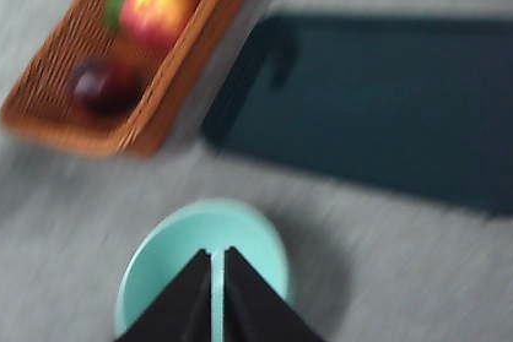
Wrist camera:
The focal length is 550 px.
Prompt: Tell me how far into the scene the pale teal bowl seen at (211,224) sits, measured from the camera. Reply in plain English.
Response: 38.8 centimetres from the camera.

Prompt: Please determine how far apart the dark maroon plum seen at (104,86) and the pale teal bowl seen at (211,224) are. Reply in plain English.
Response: The distance is about 20.0 centimetres.

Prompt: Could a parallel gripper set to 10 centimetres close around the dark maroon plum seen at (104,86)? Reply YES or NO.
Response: YES

